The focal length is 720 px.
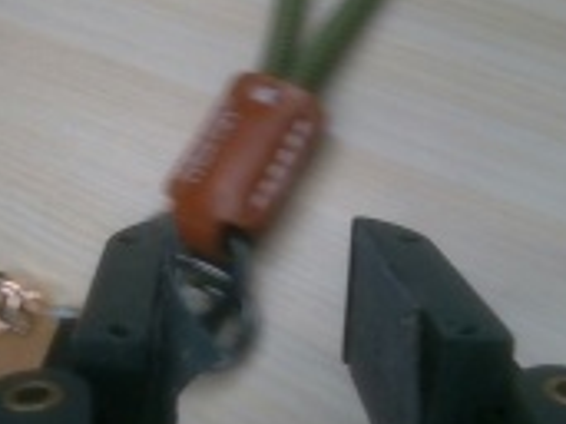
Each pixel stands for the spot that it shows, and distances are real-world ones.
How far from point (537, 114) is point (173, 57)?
0.272 ft

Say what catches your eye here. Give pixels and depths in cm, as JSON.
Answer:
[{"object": "brown leather sleeve", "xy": [246, 157], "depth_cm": 14.7}]

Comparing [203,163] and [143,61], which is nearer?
[203,163]

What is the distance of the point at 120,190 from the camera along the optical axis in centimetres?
16.2

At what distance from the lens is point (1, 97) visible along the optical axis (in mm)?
180

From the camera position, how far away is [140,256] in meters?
0.092

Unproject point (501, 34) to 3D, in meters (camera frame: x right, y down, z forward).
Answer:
(0.046, -0.038, 0.160)

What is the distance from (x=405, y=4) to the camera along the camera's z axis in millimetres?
168

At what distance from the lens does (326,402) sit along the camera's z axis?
135 millimetres

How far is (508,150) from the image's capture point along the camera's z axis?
149 millimetres

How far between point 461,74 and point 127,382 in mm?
111

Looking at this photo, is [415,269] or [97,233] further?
[97,233]

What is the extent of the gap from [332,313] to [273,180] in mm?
29

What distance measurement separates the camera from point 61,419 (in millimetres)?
64

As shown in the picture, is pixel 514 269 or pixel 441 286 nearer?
pixel 441 286

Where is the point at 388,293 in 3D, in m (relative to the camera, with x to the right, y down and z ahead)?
(0.012, 0.010, 0.087)

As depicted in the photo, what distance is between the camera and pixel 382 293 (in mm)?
90

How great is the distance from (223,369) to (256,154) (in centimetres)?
4.4
